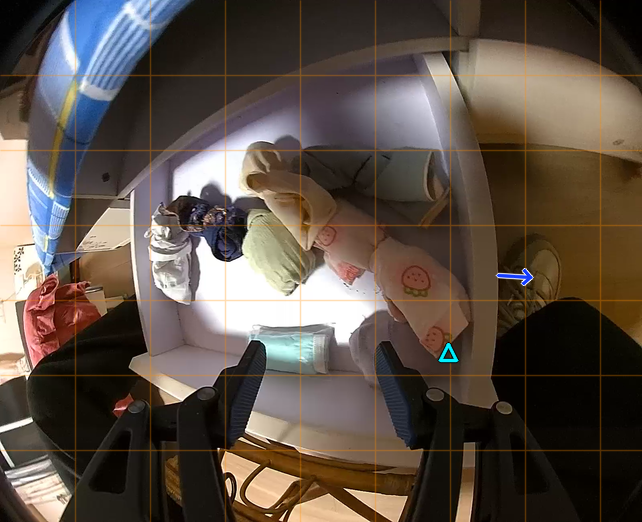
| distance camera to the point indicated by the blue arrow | 9 inches. |
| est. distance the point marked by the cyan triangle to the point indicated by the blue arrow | 6 inches. |
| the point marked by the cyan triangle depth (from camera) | 8 inches. |
